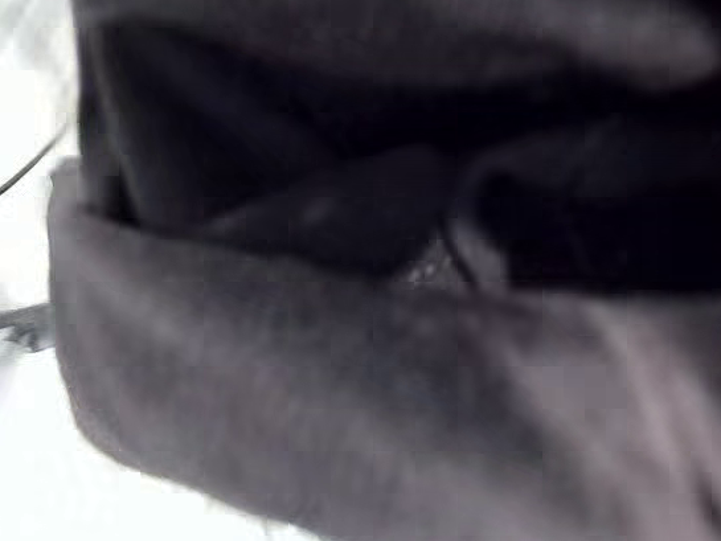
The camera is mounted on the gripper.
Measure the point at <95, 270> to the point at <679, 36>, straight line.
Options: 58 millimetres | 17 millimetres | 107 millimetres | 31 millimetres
107 millimetres
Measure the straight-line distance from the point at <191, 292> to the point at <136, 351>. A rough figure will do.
14 millimetres.
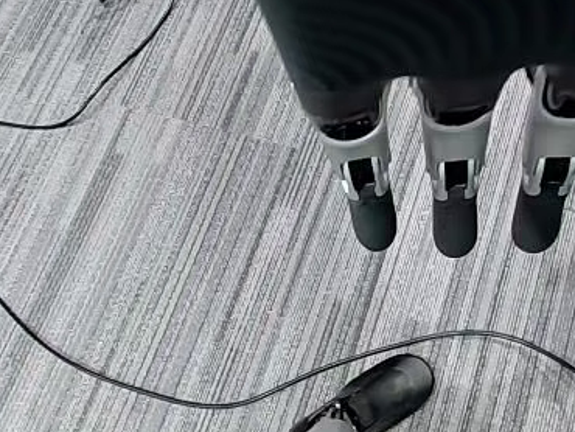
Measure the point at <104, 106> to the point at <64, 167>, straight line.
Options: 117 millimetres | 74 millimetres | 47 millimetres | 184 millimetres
117 millimetres
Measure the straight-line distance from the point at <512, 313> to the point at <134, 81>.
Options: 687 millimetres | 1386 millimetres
687 millimetres
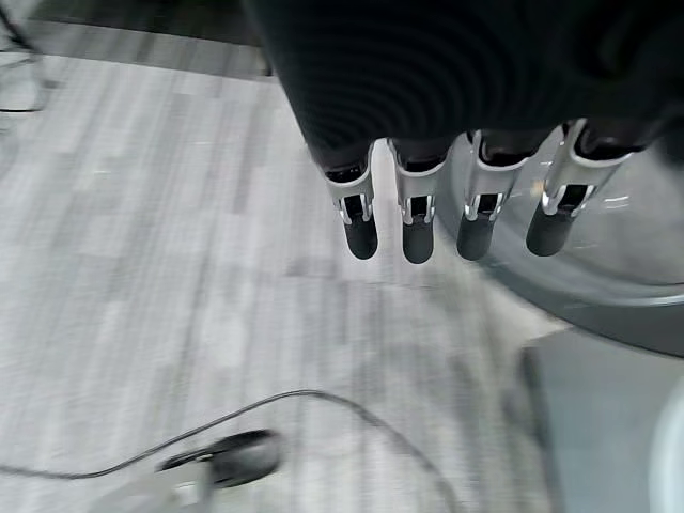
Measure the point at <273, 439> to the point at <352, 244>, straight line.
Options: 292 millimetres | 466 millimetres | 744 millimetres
466 millimetres
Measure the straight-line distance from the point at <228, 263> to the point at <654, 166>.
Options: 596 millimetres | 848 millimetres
596 millimetres
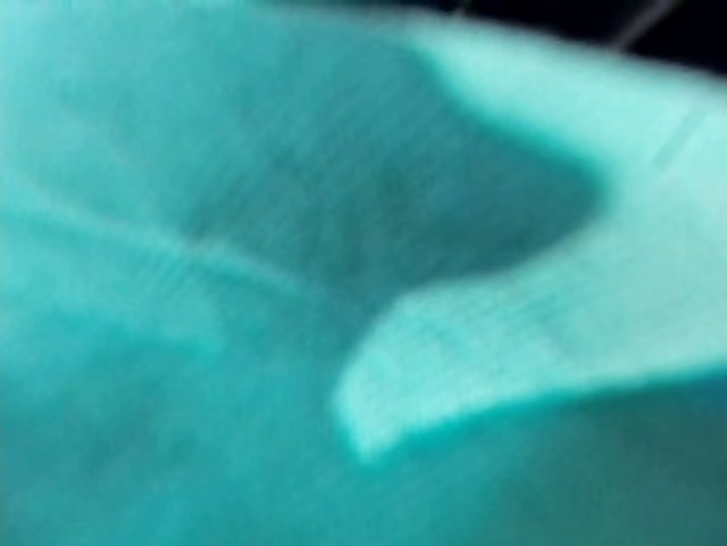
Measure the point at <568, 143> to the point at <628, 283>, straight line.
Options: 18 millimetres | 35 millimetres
35 millimetres
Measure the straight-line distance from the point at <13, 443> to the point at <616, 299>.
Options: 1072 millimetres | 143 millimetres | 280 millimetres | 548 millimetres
143 millimetres
